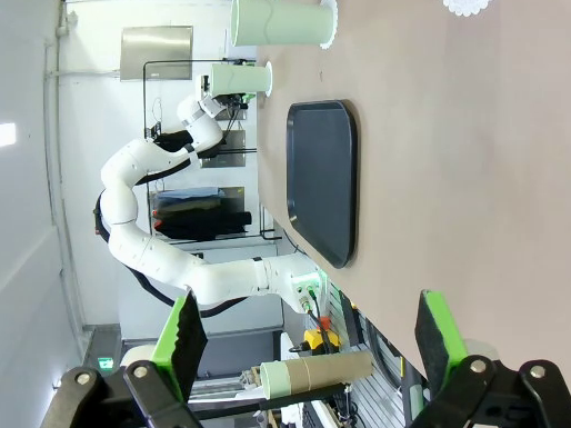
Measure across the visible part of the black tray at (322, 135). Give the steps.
Real size ≈ 26.1 cm
Opposite edges: (322, 102), (322, 254)
Size in pixels = 254 - 102 = 152 px
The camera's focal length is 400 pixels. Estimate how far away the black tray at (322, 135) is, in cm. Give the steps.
Distance from the camera = focal length · real size / size in pixels = 400 · 26.1 / 152 = 68.7 cm
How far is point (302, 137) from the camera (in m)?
0.794
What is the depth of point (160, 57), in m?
4.075
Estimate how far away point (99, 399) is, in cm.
9.2
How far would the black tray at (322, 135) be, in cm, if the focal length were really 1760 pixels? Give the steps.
Distance from the camera = focal length · real size / size in pixels = 1760 · 26.1 / 152 = 302.2 cm
